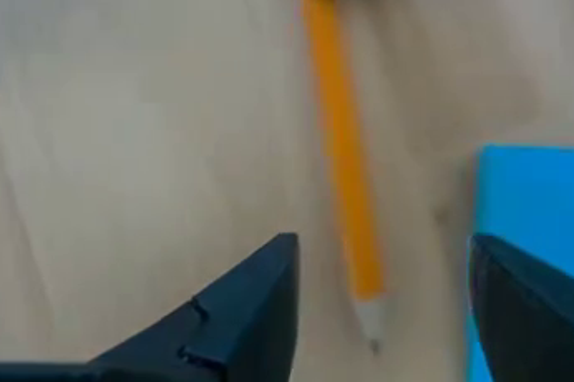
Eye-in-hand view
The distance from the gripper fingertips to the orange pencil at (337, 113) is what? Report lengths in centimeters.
4.1 cm
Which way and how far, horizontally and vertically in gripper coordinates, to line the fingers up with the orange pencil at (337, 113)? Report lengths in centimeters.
0.7 cm left, 2.3 cm up
